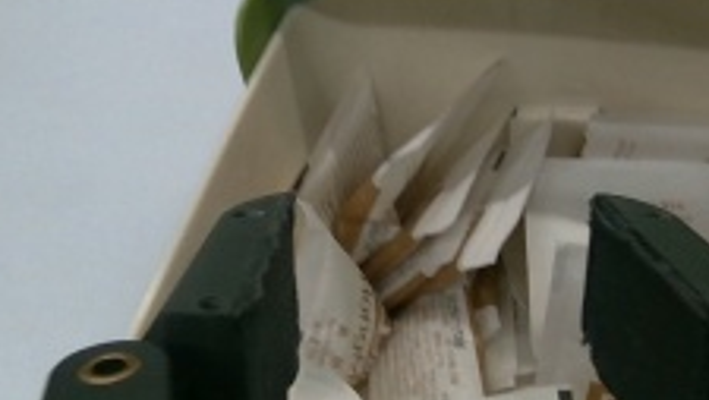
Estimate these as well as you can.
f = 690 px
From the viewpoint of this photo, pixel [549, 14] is 16.0 cm away.
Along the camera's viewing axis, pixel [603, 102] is 17.5 cm out.
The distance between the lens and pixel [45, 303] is 29.0 cm.
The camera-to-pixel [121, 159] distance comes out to 33.7 cm.
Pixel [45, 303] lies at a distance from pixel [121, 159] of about 8.0 cm.
